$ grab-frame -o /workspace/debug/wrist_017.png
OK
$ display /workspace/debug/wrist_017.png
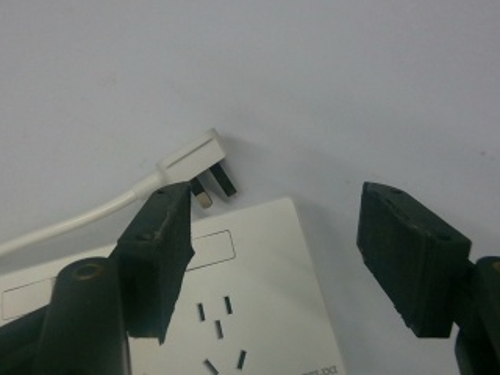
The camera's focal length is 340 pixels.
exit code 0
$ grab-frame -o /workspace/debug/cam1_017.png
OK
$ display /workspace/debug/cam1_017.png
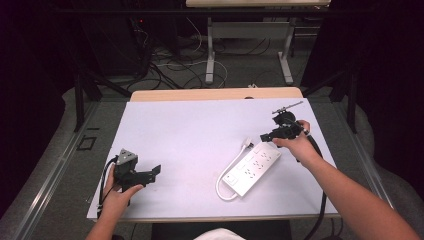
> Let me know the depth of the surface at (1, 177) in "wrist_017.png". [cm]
21.4 centimeters
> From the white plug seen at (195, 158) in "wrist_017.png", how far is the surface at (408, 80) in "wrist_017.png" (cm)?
13.3 centimeters
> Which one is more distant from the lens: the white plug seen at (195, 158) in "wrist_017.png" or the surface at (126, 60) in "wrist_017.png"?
the surface at (126, 60) in "wrist_017.png"
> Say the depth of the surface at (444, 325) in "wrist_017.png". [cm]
7.5 centimeters
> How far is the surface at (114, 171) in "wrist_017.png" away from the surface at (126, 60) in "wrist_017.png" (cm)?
8.1 centimeters
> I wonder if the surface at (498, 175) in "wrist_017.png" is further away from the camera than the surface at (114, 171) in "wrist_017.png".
no
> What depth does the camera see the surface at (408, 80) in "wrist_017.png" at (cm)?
19.9 centimeters
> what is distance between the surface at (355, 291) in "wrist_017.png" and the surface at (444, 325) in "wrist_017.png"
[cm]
9.6 centimeters
